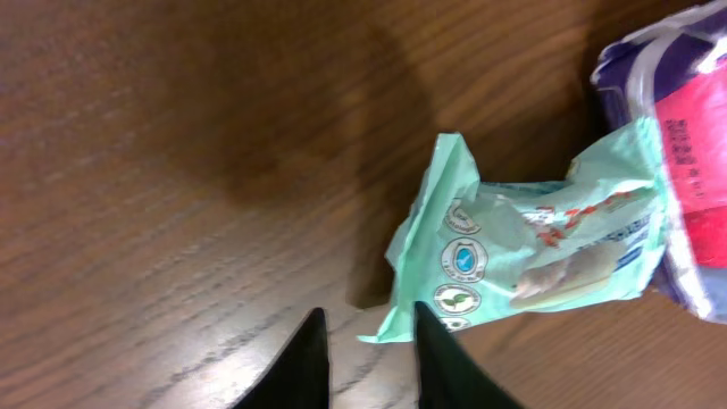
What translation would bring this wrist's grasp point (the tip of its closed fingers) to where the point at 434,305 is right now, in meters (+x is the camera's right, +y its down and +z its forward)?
(0.023, -0.004, 0.017)

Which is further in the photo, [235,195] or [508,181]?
[508,181]

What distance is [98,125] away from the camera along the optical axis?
0.119 m

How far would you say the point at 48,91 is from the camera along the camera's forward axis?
11.4 cm

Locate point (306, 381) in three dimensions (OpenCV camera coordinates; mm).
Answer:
(-9, 30, 62)

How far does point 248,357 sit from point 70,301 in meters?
0.064

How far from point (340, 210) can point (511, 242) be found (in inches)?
2.43

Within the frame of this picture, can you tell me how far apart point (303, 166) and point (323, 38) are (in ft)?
0.151

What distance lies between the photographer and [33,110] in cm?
11.4

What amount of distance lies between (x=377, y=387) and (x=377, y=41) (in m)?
0.140

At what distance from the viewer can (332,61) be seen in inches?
5.19

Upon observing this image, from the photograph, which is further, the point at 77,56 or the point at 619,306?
the point at 619,306

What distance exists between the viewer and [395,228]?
14.7cm

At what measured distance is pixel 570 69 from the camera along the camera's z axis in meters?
0.153

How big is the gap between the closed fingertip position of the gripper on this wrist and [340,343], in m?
0.060

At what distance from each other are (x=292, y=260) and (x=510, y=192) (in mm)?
82

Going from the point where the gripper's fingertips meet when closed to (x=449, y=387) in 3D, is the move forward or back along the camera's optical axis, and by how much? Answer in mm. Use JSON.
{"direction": "back", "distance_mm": 38}

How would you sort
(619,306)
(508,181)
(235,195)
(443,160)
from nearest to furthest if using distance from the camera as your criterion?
(443,160), (235,195), (508,181), (619,306)

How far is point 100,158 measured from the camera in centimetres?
12.1

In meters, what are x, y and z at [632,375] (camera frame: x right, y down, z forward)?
(0.140, 0.089, 0.188)

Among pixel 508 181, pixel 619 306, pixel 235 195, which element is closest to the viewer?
pixel 235 195

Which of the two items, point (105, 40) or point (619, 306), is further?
point (619, 306)

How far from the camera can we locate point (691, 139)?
0.121m

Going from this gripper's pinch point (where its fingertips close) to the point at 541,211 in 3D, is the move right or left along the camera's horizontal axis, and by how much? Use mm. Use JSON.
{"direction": "right", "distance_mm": 59}

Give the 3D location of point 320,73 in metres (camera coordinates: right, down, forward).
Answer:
(-0.014, -0.046, 0.132)

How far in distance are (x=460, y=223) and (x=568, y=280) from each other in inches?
1.72

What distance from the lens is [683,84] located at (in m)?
0.115
